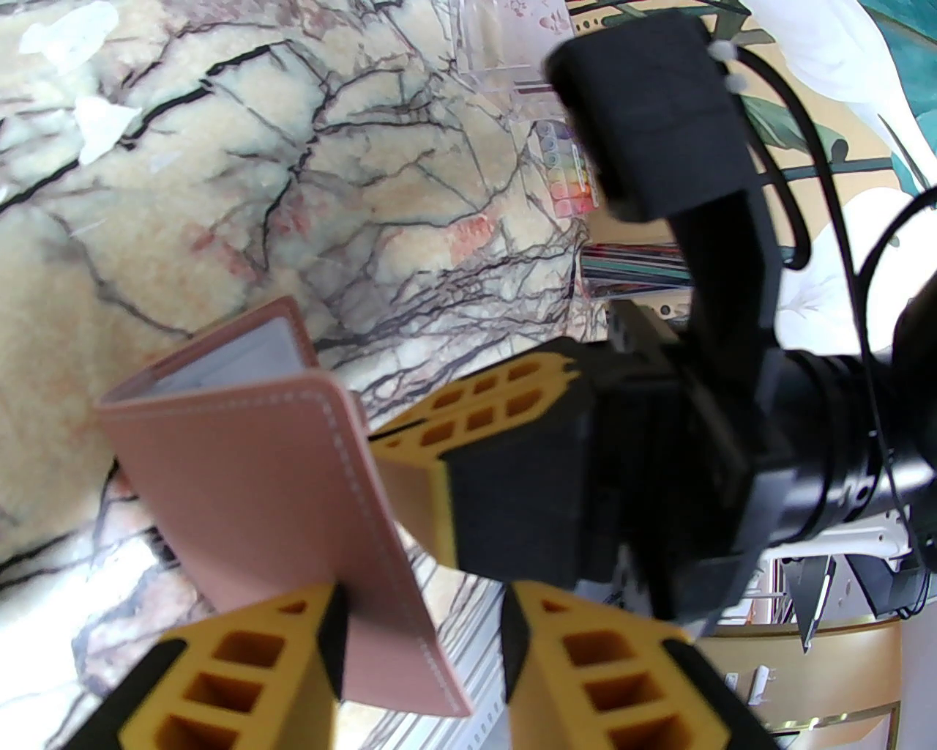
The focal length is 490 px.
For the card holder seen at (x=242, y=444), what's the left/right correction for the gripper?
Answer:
left by 0.027m
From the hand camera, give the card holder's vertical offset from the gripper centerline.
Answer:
up by 0.032m
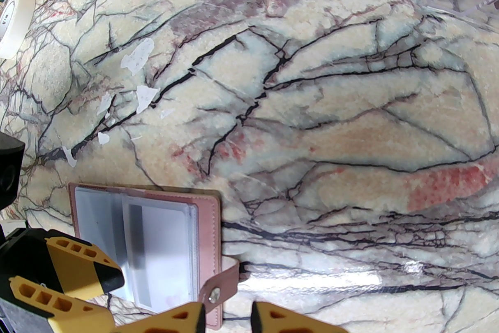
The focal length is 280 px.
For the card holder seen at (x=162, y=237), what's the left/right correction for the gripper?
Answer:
left by 0.049m
